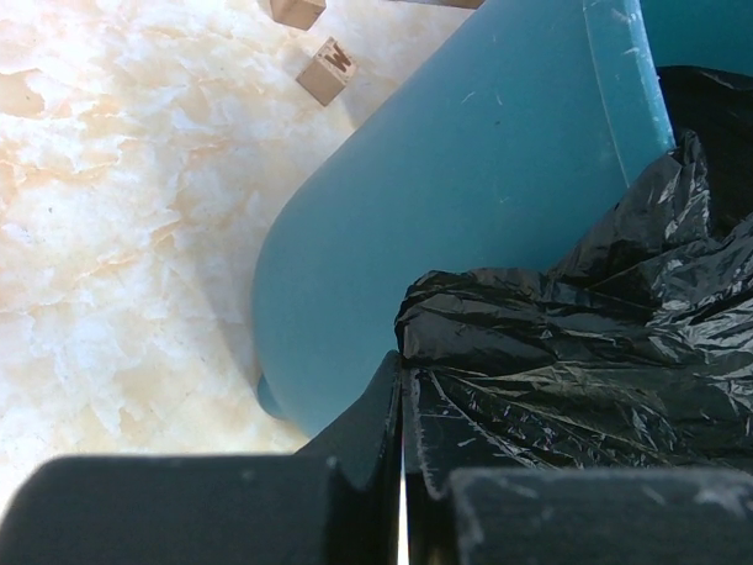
Prompt: For horizontal alignment with the stationary gripper, must the black bag at (636, 358) be moved to the left? (Y/N)
Response: Y

Prompt: To reach where the black bag at (636, 358) sits, must the small wooden block at (324, 79) move closer to the camera or farther from the camera?
Response: closer

Prompt: Would the small wooden block at (324, 79) be to the left of the fingers in this picture? (Y/N)
Response: Y

